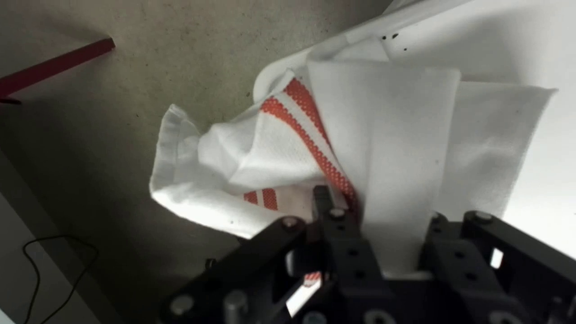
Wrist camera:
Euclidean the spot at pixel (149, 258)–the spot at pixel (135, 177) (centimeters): 51.8
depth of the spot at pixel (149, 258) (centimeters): 166.8
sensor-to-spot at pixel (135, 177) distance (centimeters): 137.6
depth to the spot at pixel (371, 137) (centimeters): 13.3
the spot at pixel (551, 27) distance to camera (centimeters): 23.2
